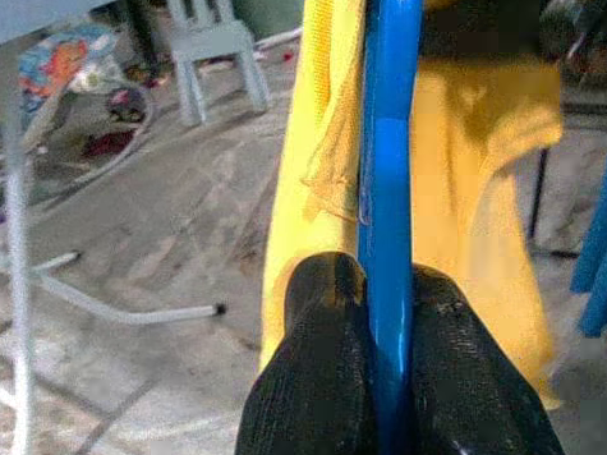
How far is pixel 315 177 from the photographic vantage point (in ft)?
0.379

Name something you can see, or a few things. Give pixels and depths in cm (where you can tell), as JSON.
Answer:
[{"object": "marbled floor", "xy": [118, 373], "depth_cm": 101.9}, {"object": "glossy blue plastic hanger bar", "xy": [389, 115]}, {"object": "small pale plastic chair", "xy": [214, 38]}, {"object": "yellow knit fabric garment", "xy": [487, 115], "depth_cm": 19.7}]

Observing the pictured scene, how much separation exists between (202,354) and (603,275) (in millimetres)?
758

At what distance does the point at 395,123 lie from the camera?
0.290 ft

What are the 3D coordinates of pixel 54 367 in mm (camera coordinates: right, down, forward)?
(-498, 281, 1051)

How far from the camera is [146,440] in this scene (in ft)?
2.951

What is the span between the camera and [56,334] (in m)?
1.122

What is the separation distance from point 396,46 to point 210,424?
921 mm

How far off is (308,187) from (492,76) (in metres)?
0.112

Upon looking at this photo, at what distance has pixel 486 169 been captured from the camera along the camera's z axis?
0.652 ft

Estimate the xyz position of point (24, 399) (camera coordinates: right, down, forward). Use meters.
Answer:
(-0.429, 0.266, 0.811)

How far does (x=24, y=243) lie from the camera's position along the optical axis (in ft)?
2.580

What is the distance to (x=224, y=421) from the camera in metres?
0.909

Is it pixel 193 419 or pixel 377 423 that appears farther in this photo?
pixel 193 419

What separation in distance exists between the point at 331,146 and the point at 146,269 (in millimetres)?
1215

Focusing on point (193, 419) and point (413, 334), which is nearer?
point (413, 334)

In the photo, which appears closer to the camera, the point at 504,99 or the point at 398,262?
the point at 398,262

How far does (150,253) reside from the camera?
130.3 centimetres
